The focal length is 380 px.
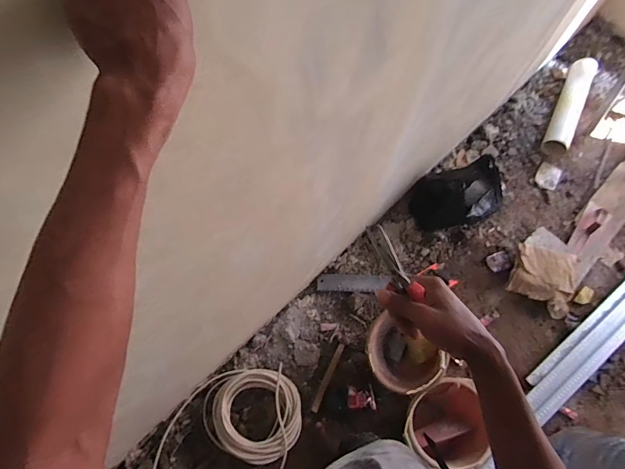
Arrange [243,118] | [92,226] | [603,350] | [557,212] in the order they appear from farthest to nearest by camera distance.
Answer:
1. [557,212]
2. [603,350]
3. [243,118]
4. [92,226]

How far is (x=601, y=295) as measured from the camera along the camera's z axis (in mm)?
1524

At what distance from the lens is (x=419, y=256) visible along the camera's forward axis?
161.6 centimetres

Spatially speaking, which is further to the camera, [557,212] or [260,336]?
[557,212]

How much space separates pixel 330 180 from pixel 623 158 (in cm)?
170.1

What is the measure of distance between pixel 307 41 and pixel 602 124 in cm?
211.4

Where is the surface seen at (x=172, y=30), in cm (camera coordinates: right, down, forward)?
(-9.6, -13.9, 26.1)

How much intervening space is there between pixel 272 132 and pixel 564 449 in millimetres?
1426

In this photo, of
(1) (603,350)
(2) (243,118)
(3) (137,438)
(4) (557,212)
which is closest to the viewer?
(2) (243,118)

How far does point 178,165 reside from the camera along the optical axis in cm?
48.2

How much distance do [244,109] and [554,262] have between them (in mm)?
1527

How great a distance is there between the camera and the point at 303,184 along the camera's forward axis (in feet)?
2.608

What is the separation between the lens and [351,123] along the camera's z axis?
0.764m

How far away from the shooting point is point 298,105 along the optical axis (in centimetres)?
58.3

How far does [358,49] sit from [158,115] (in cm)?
43.1

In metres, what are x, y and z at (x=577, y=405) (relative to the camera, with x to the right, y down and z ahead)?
(0.948, 0.610, 1.363)

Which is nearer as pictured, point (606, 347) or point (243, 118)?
point (243, 118)

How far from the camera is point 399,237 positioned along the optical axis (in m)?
1.646

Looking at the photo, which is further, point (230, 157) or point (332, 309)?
point (332, 309)

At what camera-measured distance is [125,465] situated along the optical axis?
126.7 cm

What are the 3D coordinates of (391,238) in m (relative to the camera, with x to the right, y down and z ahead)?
(0.344, 0.016, 1.658)

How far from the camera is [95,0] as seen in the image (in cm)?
24.4

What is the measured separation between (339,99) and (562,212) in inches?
61.67
